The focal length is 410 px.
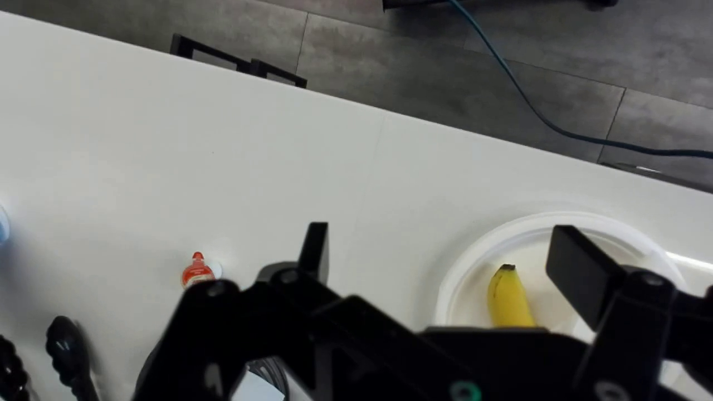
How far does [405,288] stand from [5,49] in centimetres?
47.8

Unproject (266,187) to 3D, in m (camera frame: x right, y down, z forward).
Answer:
(-0.092, -0.014, 0.408)

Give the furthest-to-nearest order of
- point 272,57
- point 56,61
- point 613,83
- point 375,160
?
point 272,57 > point 613,83 > point 56,61 > point 375,160

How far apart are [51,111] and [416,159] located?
38.1 cm

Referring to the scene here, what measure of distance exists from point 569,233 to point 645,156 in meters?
1.242

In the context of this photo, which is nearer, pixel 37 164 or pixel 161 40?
pixel 37 164

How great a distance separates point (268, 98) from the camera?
393 millimetres

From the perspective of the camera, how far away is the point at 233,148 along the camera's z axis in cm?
40.6

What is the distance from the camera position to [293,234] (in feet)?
1.355

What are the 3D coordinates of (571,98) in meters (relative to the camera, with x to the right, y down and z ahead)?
(0.593, -0.289, 1.143)

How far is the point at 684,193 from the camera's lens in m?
0.356

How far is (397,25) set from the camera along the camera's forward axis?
1.178m

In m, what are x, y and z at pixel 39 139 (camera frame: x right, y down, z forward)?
(-0.339, -0.067, 0.435)

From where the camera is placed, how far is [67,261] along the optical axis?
1.499 ft

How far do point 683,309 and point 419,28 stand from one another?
3.892 ft

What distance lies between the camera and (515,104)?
3.831ft

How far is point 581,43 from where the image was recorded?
3.654ft

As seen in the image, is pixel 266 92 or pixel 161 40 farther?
pixel 161 40

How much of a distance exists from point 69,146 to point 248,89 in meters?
0.207

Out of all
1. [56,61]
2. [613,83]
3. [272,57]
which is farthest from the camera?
[272,57]

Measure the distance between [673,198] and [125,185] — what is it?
0.526 m

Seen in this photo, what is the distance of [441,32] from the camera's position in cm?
116.3

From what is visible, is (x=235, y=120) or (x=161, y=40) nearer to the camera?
(x=235, y=120)
